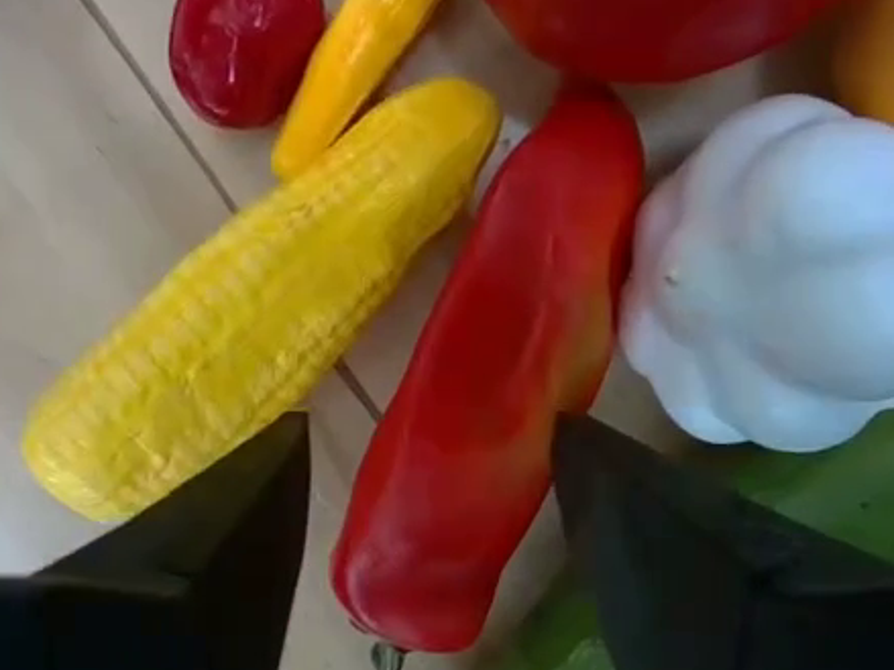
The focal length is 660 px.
- With columns numbered from the left edge, is the column shift that would bring the yellow corn cob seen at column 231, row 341 to the centre positive or negative?
1: positive
2: negative
- 1
- Moving your eyes downward from the top of the picture, which do you hit first: the green cucumber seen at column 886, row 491 or the yellow corn cob?
1: the green cucumber
2: the yellow corn cob
- 2
- If you counted objects on each side of the photo's vertical midline, which side's count, left or right, would include the yellow corn cob?
1: left
2: right
- 1
- If this photo were flipped top-to-bottom, on which side of centre would the green cucumber be: right or left?
1: left
2: right
- 2
- A hand reaching in from which edge of the photo is less likely to knock the green cucumber, left or right?
1: left
2: right
- 1
- Pushing a blind up over this picture from the bottom, which disappears first: the yellow corn cob or the green cucumber?
1: the yellow corn cob
2: the green cucumber
- 2
